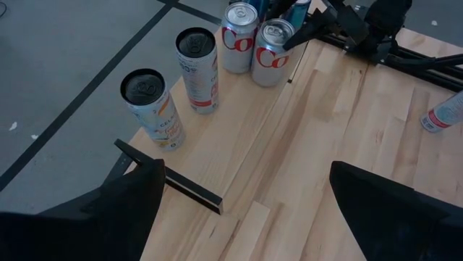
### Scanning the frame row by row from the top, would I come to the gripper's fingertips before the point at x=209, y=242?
yep

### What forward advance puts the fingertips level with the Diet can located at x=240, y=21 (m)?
0.322 m

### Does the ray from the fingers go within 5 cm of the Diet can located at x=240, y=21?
nope

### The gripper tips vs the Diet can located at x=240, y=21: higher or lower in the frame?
lower

